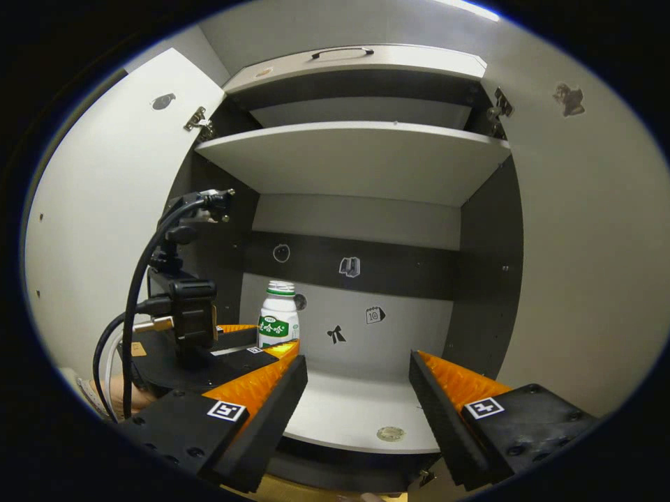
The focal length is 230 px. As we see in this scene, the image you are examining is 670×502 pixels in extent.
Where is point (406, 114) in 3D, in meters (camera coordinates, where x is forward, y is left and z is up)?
(0.355, -0.137, 0.317)

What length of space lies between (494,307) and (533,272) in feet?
0.33

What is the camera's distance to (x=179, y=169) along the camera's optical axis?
27.4 centimetres

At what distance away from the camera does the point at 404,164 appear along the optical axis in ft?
0.99

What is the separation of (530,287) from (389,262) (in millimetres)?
290

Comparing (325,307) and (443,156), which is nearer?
(443,156)

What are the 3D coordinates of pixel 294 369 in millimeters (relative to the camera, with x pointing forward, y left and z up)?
(121, 28, -85)

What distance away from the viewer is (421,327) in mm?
389

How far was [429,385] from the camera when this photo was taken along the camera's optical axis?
0.09 metres

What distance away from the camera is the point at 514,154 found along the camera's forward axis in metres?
0.16

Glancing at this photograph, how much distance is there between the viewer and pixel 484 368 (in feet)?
0.63

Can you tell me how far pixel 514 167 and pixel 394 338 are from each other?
39.2 cm

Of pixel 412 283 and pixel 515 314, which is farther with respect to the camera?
pixel 412 283

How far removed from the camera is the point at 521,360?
0.12 m

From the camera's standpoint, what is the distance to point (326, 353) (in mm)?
425

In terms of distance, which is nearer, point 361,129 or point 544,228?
point 544,228

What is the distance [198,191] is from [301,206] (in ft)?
0.75
